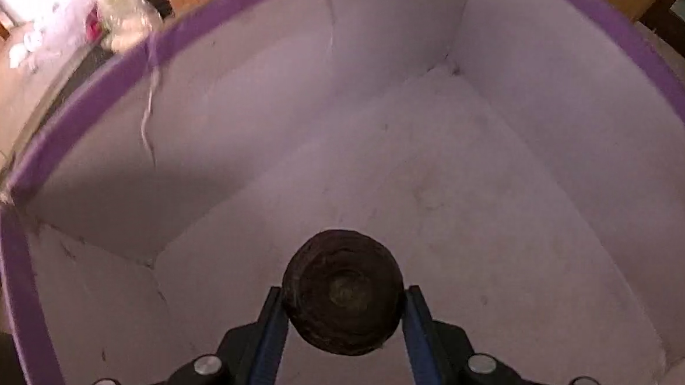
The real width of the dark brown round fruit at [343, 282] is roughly 40 millimetres.
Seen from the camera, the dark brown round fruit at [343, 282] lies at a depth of 118 millimetres.
